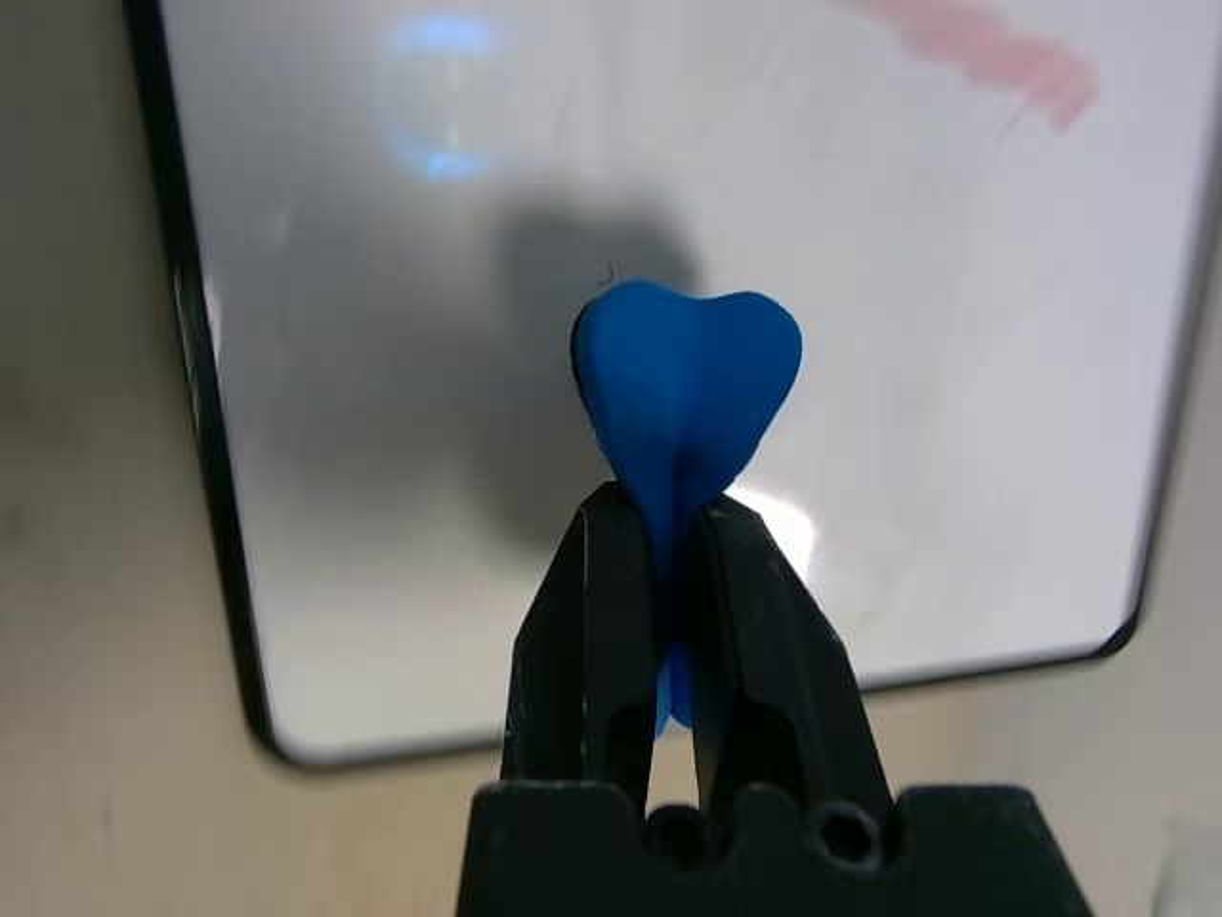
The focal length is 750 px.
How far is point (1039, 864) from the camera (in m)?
0.061
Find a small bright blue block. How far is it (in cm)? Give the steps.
Pixel: (688, 383)
Edge pixels: (579, 379), (741, 469)
Apparent size = √((741 - 579)² + (469 - 379)²) = 185 px
Physical size ≈ 2.8 cm
Distance from the camera = focal length × physical size / apparent size = 750 × 2.8 / 185 = 11.4 cm
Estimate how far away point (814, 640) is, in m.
0.087
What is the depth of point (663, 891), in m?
0.057
